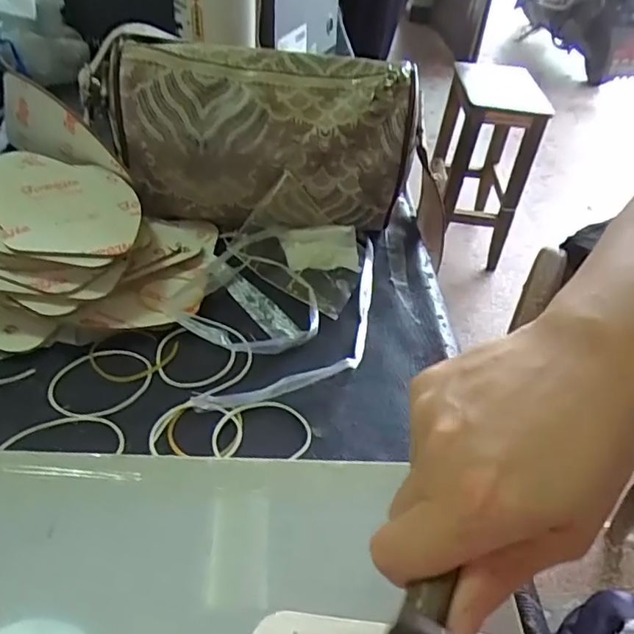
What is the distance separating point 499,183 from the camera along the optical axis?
2030 millimetres

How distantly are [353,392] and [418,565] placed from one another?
0.185 meters

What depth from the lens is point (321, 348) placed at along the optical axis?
0.414m

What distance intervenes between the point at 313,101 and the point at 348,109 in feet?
0.090

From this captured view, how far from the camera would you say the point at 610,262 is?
257 millimetres

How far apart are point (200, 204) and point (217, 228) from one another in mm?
31

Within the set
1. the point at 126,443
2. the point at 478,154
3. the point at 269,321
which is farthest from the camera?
the point at 478,154

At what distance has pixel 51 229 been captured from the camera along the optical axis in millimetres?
374

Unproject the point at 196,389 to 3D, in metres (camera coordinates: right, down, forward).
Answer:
(-0.076, 0.045, 0.364)

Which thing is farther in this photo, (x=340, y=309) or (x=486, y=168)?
(x=486, y=168)

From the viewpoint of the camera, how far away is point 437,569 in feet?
0.635

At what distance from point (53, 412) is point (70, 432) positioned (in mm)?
19

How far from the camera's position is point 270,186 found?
451 mm

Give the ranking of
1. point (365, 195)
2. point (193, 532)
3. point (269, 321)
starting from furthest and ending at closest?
1. point (365, 195)
2. point (269, 321)
3. point (193, 532)

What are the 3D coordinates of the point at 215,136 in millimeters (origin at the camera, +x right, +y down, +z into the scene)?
(-73, -131, 422)

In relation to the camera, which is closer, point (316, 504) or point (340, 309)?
point (316, 504)

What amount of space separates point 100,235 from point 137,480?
0.552 feet

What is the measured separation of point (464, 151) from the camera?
5.819ft

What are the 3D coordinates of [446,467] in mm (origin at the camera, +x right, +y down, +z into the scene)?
(43, 50, 193)

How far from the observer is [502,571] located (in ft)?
0.636

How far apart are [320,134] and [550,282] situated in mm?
218

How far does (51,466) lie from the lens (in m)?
0.295
